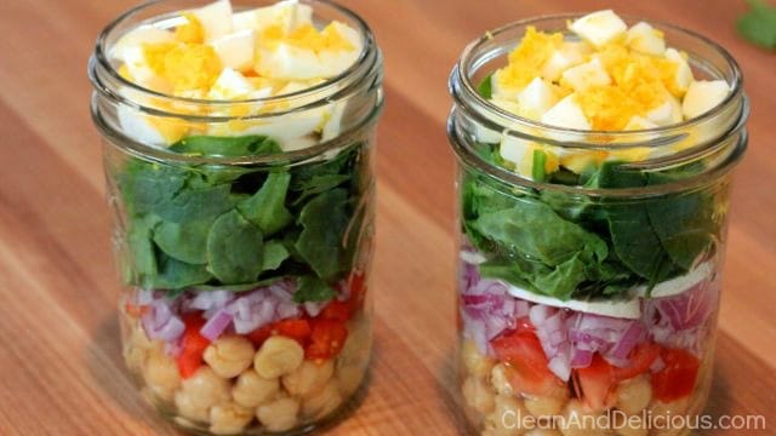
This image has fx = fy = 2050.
**Question:** Give the 3D distance separating the diced tomato at 526,362 and the chickpea at 161,376. A rough figure will do.
**Answer:** 4 inches.

**Question:** Is the diced tomato at 526,362 less than 13 inches away from where the picture was taken? Return a boolean.
**Answer:** False

**Question:** How much distance separates the camera from the chickpea at 161,376? A rough figure will do.
**Answer:** 24 inches.

**Question:** does the spot at 161,229 sit further than 10 inches away from the lens
Return a boolean.
**Answer:** True

